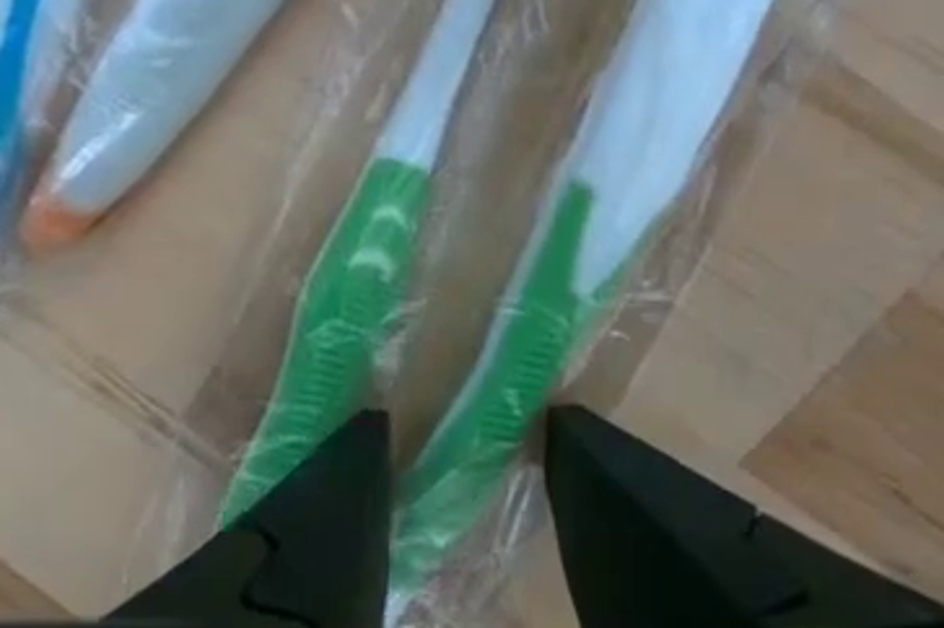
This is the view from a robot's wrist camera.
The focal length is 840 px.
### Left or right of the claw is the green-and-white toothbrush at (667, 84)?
Right.

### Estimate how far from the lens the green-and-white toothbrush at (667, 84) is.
3.2 inches.

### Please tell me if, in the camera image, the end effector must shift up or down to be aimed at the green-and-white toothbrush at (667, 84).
Up.

